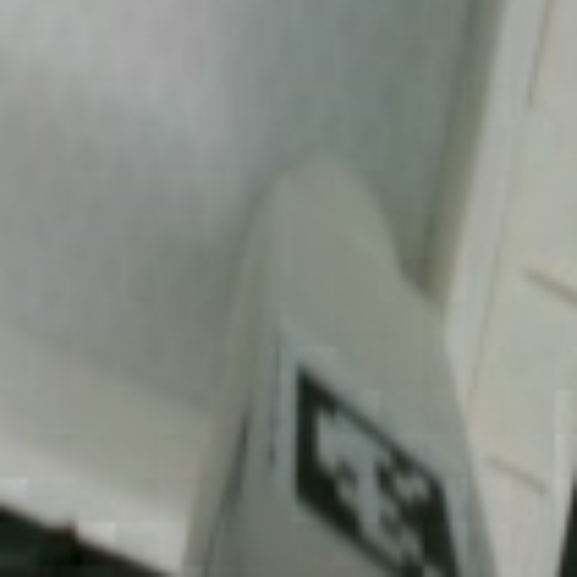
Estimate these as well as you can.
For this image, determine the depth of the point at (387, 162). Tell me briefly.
Maybe 0.173 m.
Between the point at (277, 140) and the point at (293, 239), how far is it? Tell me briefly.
Somewhere around 0.045 m.
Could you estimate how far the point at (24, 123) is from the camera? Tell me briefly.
Maybe 0.174 m.
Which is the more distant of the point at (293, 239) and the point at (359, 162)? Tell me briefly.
My answer is the point at (359, 162).
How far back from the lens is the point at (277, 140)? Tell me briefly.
Maybe 0.173 m.
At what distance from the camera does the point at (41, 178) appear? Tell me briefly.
0.175 m from the camera.
